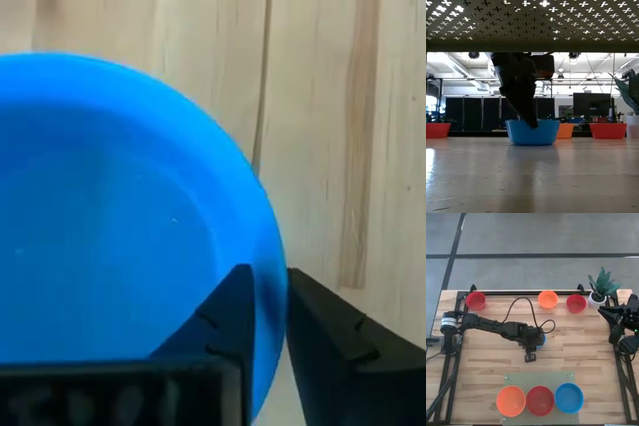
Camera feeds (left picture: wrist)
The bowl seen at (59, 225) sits 7.5 cm from the gripper's fingertips.
